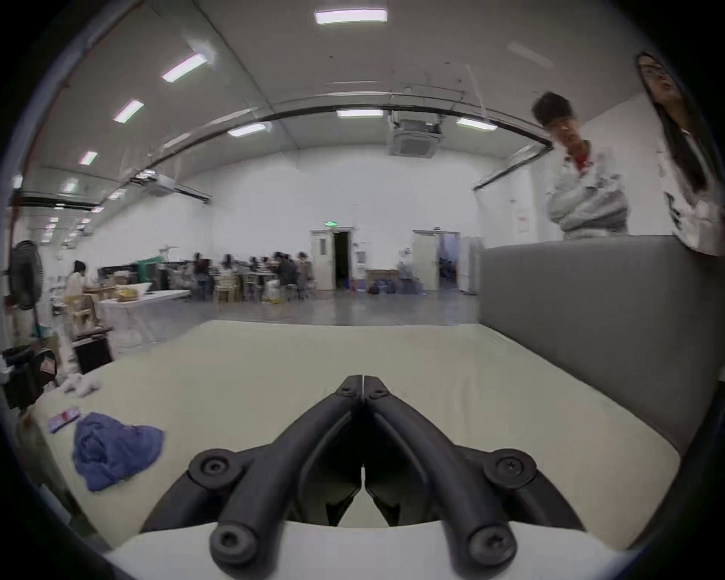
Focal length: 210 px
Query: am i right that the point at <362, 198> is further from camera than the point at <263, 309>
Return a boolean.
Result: True
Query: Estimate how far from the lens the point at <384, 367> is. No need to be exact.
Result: 0.8 m.
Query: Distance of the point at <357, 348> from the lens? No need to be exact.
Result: 1.0 m.
